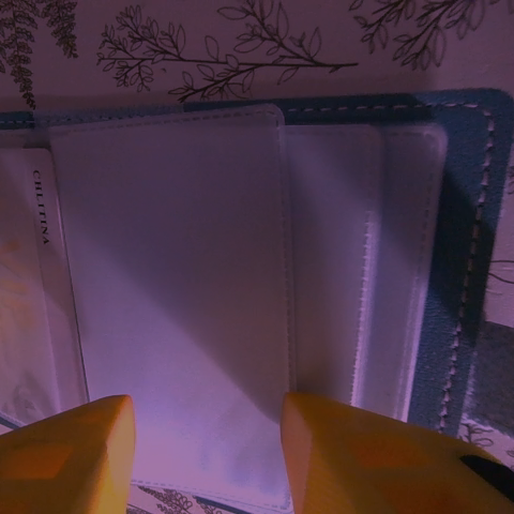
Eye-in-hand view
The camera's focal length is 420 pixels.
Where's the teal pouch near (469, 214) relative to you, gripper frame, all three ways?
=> right: 46mm / up: 47mm / forward: 0mm
